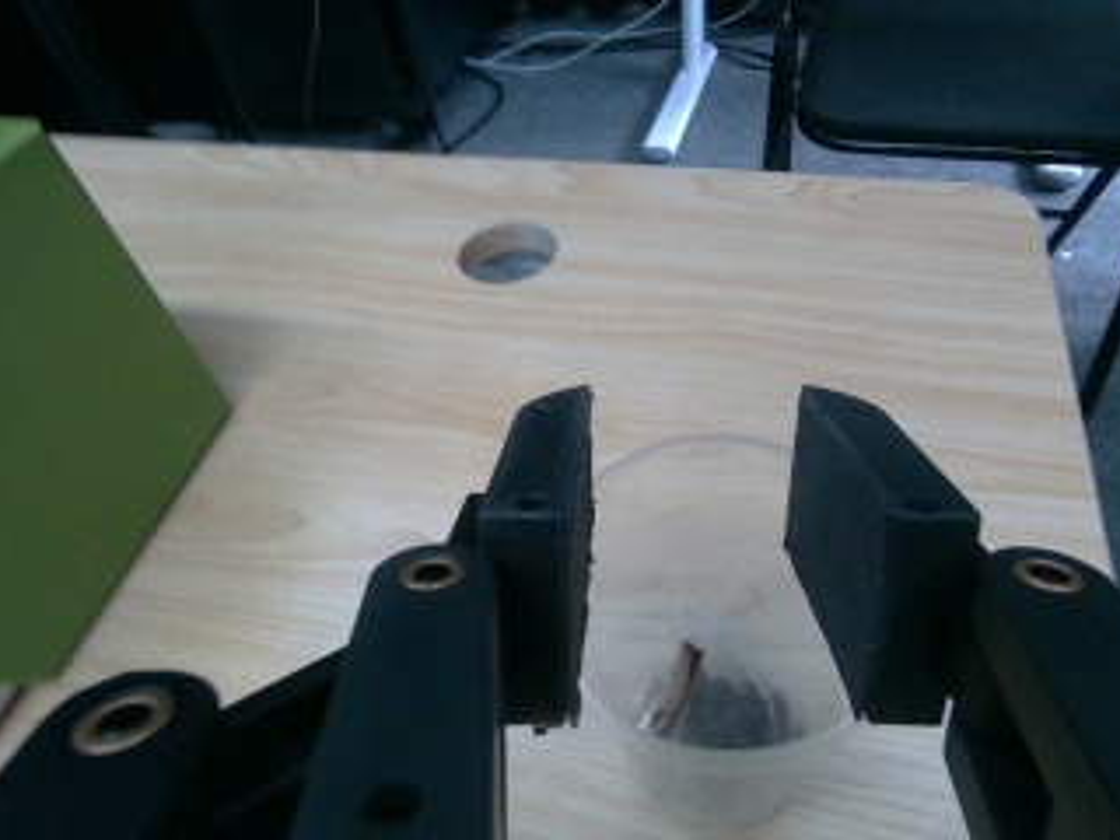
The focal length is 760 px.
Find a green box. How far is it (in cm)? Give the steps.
Position in the image: (50, 397)
Endpoints: (52, 148), (52, 673)
Span in the image = 673 - 148 = 525 px
Actual span ≈ 16.5 cm
Distance from the camera = focal length * actual span / span in the image = 760 * 16.5 / 525 = 23.9 cm
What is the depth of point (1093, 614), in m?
0.063
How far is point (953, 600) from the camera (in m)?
0.075
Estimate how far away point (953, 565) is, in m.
0.074
